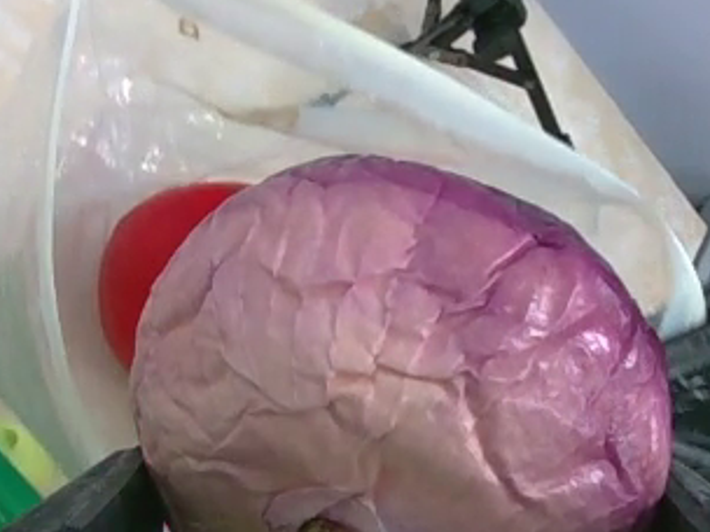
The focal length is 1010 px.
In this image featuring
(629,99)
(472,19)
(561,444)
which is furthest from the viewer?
(629,99)

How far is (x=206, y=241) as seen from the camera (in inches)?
5.10

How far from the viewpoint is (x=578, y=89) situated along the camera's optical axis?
661 mm

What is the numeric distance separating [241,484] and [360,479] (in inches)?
0.62

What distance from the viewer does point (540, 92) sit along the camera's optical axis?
567mm

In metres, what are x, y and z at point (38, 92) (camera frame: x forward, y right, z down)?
(0.199, -0.060, -0.033)

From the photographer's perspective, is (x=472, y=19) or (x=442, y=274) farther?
(x=472, y=19)

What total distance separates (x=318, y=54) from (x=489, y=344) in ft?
0.327

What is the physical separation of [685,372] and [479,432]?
112 mm

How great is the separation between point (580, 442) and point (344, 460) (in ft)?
0.091

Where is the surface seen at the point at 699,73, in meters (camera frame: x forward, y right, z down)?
(0.703, 0.239, -0.132)

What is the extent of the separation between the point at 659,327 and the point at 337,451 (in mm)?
119

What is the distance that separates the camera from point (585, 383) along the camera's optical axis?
0.383 ft

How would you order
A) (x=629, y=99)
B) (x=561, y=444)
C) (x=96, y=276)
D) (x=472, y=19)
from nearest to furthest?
(x=561, y=444) → (x=96, y=276) → (x=472, y=19) → (x=629, y=99)

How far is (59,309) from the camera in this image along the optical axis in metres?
0.191

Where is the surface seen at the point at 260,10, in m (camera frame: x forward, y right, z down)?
(0.197, -0.018, -0.048)

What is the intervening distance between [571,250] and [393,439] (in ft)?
0.105

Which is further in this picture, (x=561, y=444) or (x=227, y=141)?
(x=227, y=141)

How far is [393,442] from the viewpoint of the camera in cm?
11.3

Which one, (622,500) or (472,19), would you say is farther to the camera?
(472,19)

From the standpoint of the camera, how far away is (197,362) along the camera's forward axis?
12.3 centimetres

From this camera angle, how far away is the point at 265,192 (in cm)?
12.9

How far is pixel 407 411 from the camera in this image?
113 millimetres
